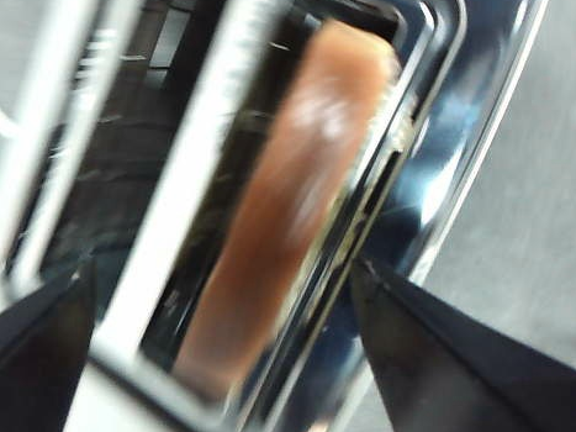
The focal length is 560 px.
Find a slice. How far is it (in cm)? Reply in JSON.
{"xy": [296, 196], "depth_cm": 13.7}
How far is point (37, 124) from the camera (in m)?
0.220
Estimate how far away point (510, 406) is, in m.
0.072
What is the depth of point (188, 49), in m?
0.241
